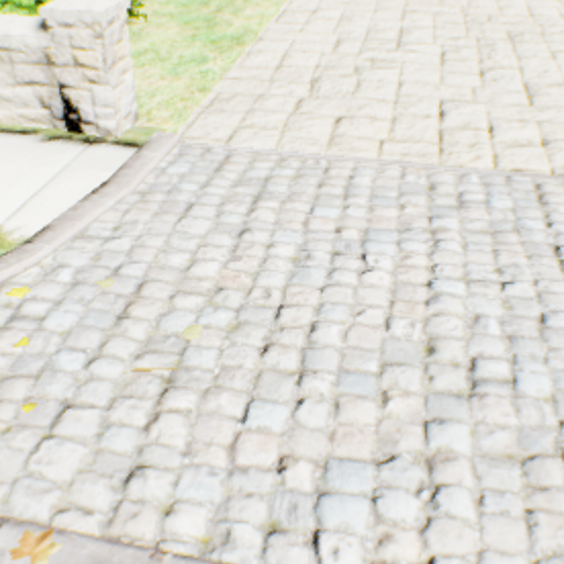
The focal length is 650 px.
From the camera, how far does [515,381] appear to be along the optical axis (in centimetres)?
276

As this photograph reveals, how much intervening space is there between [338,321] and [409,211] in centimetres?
123

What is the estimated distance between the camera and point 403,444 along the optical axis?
250 centimetres

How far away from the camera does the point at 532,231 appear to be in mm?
3799

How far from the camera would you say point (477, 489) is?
2.34 m

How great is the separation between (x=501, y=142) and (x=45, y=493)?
4.05 metres

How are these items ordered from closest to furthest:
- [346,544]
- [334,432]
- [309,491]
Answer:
[346,544], [309,491], [334,432]

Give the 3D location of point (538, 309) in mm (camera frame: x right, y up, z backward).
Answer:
(1227, -127, -3137)

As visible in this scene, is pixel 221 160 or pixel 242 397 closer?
pixel 242 397

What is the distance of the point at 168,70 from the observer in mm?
6257

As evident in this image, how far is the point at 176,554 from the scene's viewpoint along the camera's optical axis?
2142 millimetres

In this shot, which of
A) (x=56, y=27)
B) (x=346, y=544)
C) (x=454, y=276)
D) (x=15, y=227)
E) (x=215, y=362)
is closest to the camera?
(x=346, y=544)

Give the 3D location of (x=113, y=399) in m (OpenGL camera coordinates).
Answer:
(-0.69, -0.48, -2.68)

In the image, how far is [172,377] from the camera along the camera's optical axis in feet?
9.13

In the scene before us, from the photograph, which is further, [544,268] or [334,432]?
[544,268]

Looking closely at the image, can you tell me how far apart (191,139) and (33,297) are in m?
2.12

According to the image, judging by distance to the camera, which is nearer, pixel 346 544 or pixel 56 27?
pixel 346 544

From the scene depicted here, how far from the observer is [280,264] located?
11.3 ft

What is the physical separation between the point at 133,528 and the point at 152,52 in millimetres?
5623

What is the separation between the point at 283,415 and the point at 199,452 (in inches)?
14.2

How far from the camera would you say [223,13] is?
8.12 metres

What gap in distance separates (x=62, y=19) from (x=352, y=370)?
3.09 meters

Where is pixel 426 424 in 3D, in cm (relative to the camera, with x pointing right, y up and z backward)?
(56, -55, -258)
